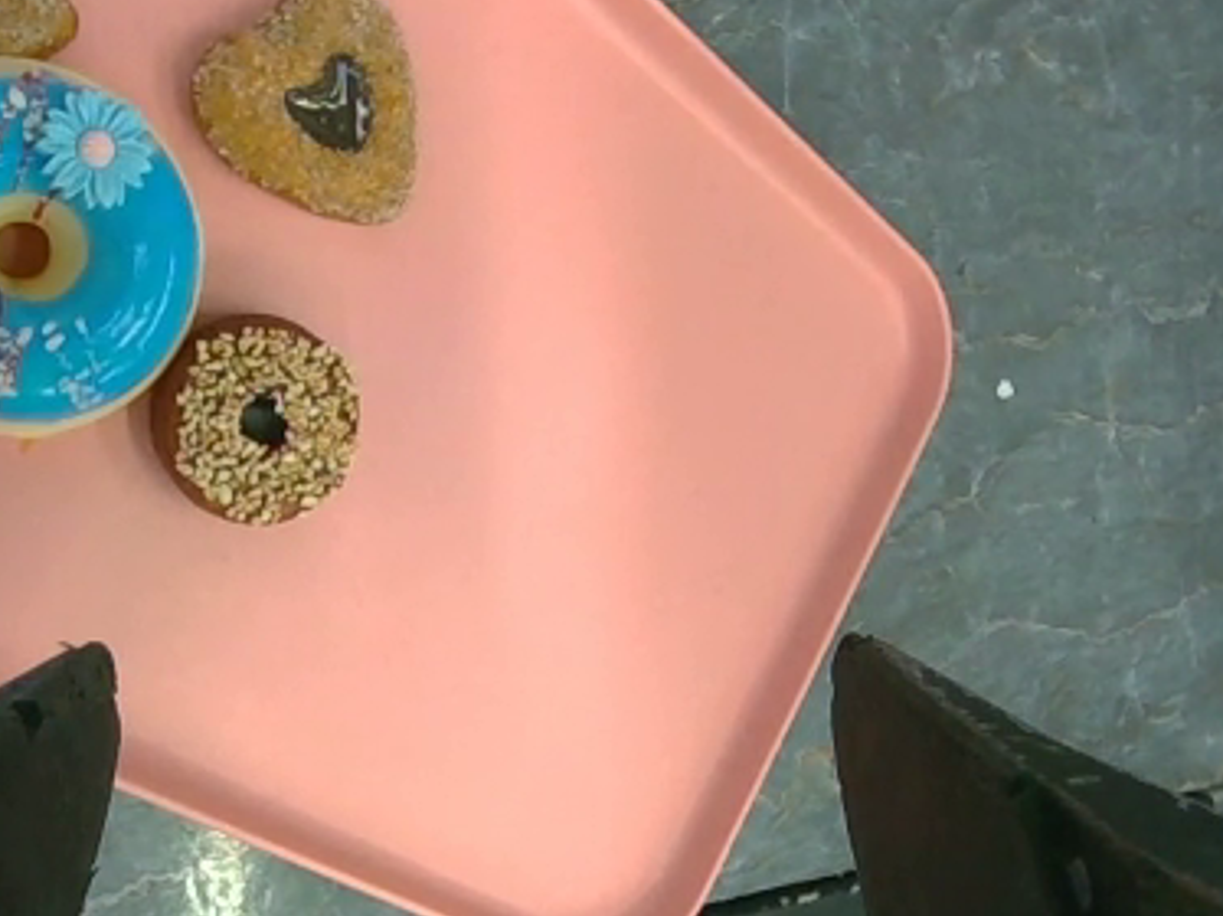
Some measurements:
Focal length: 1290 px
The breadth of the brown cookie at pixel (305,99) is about 0.04 meters.
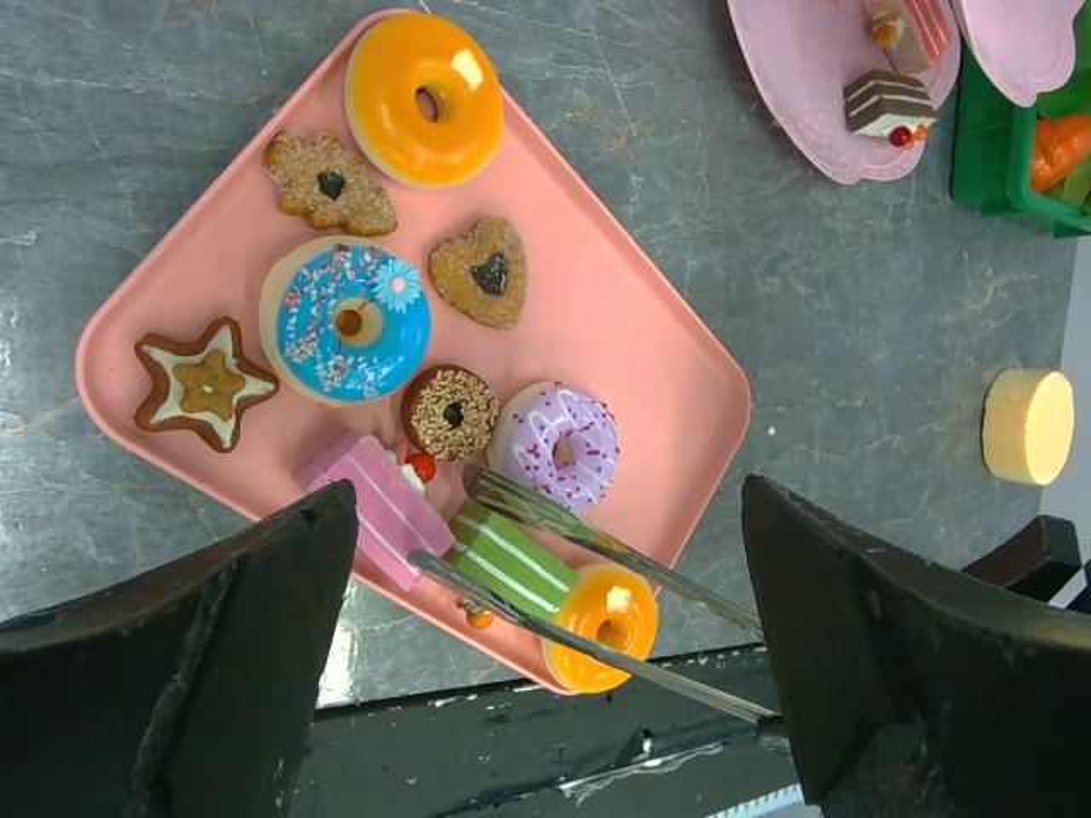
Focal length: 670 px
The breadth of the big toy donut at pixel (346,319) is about 0.07 meters.
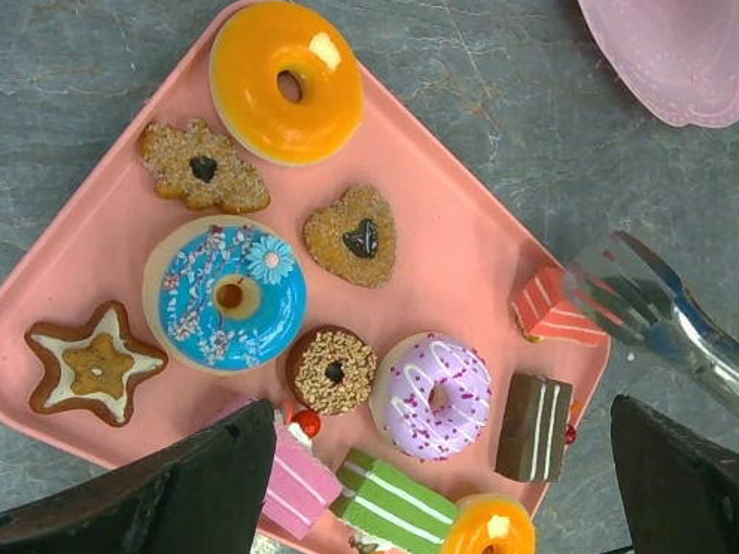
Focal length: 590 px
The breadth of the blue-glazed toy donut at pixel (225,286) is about 0.07 meters.
